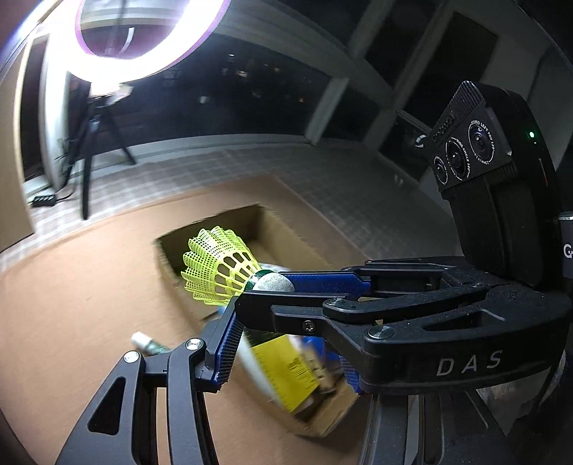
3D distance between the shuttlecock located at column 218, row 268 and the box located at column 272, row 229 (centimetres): 19
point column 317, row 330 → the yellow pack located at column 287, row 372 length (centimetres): 15
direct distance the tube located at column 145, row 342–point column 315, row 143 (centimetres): 92
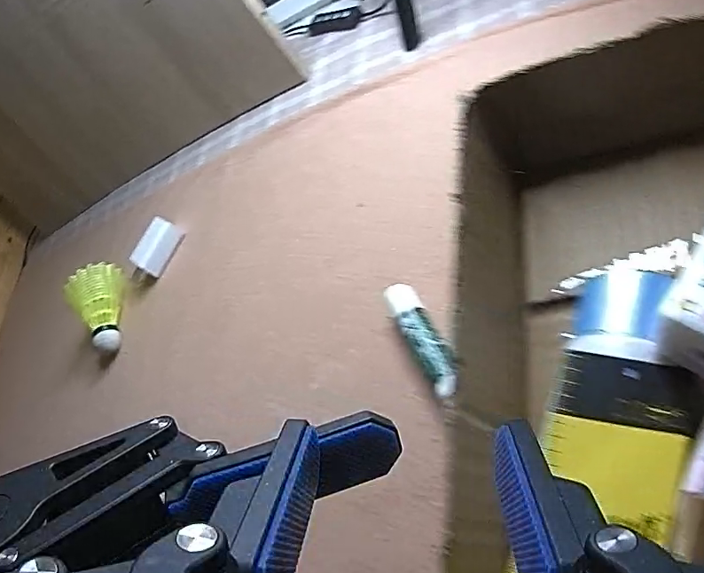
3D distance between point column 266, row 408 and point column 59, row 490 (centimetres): 20
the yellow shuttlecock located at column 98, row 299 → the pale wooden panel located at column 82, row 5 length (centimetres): 29
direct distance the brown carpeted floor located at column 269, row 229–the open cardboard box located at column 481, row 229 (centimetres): 21
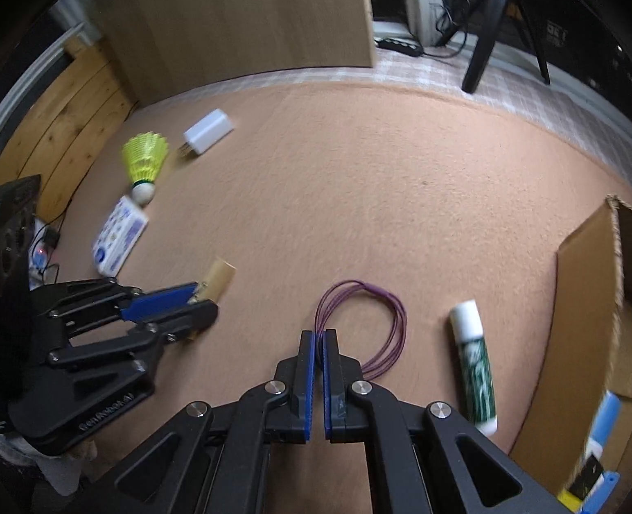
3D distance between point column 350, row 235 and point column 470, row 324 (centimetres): 9
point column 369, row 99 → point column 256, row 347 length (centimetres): 23
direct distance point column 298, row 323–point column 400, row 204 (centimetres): 10
